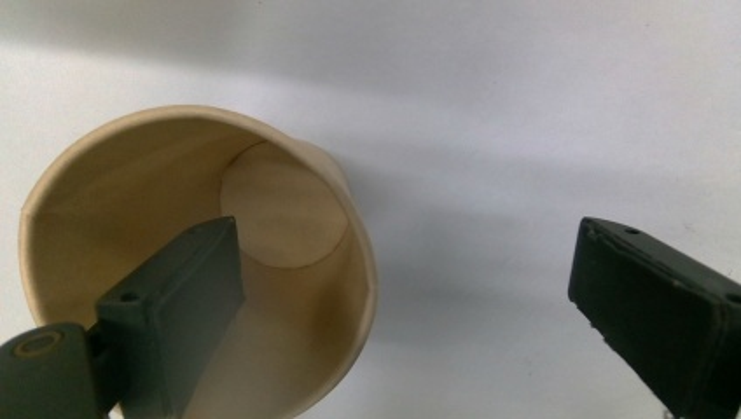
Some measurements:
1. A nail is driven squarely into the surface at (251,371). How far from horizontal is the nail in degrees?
2°
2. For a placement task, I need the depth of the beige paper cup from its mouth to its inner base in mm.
79 mm
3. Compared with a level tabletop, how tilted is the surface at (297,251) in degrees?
2°
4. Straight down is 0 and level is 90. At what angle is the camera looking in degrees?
13°
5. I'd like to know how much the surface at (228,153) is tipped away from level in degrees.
83°
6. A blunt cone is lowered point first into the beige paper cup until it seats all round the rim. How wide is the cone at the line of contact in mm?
69 mm
